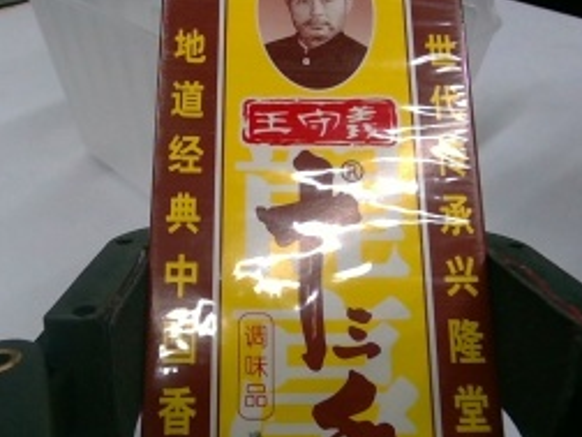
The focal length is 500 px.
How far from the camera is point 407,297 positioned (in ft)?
0.252

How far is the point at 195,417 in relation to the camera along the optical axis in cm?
7.1

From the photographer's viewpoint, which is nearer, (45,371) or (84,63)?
(45,371)

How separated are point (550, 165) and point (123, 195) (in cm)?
23.4

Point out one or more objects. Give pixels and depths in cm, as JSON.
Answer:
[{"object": "box", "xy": [317, 190], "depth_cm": 8.0}, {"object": "tray", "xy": [98, 63], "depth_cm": 19.3}]

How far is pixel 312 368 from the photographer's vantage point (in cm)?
7.3

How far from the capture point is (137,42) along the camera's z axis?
0.168 metres

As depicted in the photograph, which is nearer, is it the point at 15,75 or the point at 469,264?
the point at 469,264

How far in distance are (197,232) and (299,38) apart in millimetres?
38

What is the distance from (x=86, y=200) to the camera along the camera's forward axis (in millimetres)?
238

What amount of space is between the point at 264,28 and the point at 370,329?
2.09 inches

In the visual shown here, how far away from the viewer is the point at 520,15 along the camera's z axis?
1.530ft

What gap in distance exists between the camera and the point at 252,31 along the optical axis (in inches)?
3.41

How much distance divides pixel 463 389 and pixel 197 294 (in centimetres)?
4.2

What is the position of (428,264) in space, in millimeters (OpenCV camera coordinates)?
(21, 7, 78)

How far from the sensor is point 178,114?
0.082m

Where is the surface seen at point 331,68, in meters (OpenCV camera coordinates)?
(0.007, -0.025, 0.086)

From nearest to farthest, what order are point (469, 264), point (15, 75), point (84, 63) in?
point (469, 264), point (84, 63), point (15, 75)
